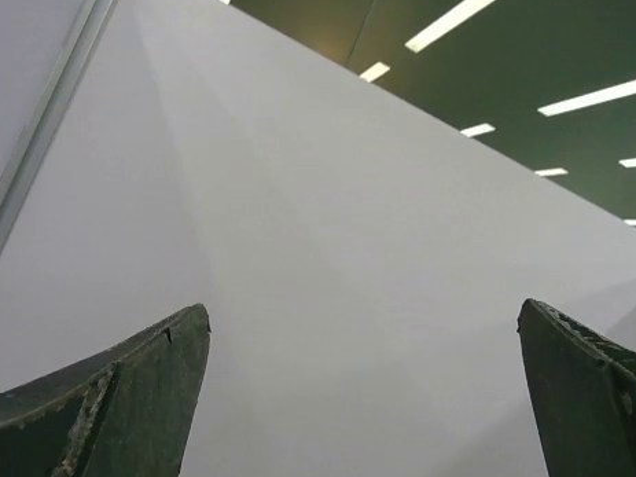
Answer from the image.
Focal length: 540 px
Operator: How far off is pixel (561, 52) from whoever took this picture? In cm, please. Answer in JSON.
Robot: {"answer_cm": 147.3}
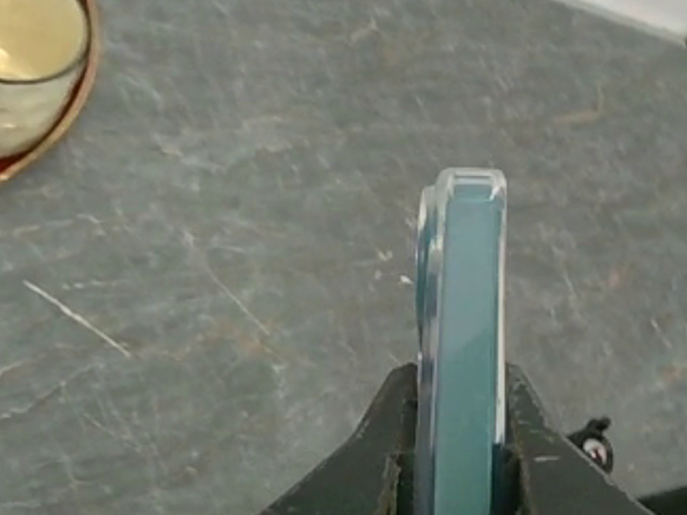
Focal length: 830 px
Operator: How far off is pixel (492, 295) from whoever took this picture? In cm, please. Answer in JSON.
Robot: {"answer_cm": 11.1}
